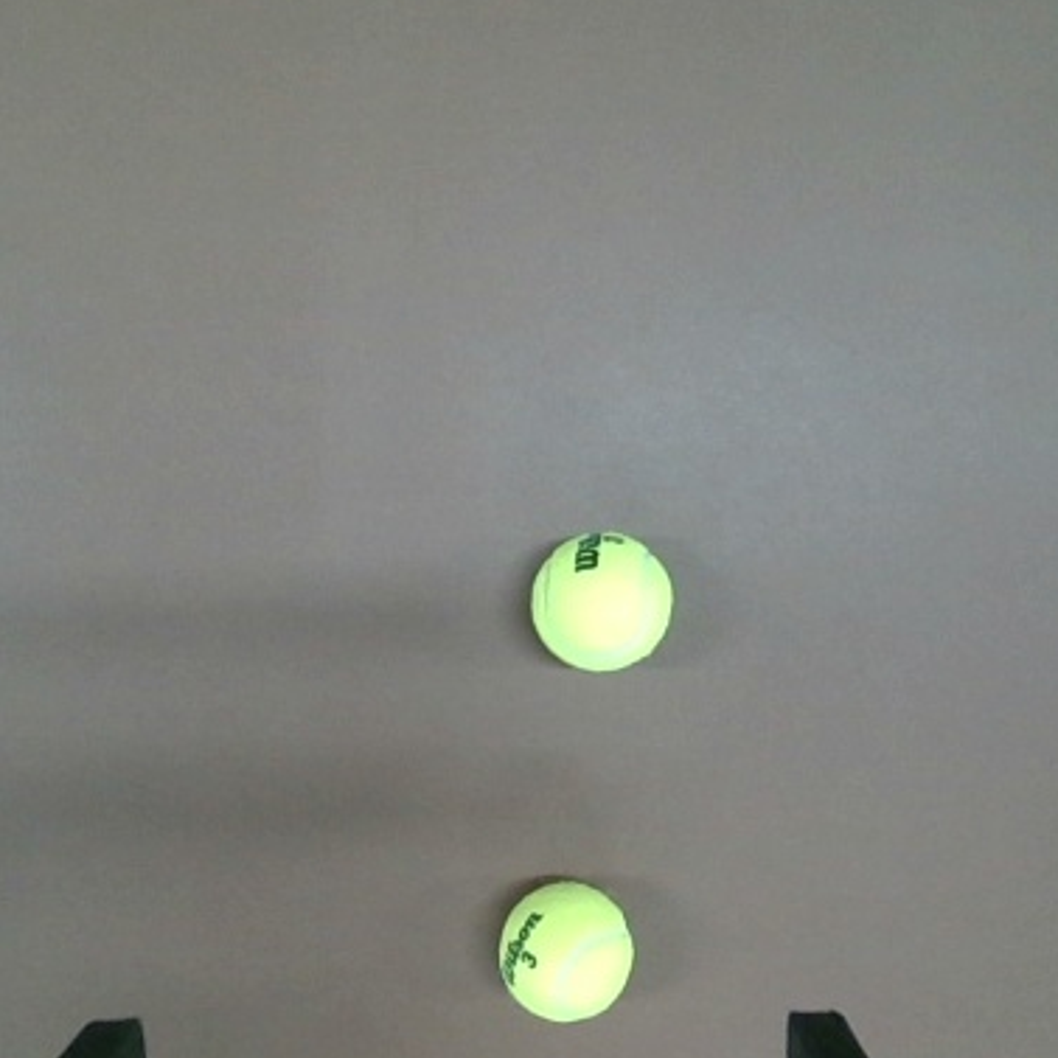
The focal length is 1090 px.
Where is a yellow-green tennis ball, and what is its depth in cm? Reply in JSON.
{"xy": [568, 944], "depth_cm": 52.5}
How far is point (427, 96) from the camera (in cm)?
52.5
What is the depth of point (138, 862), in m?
0.573
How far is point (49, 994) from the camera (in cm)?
58.1
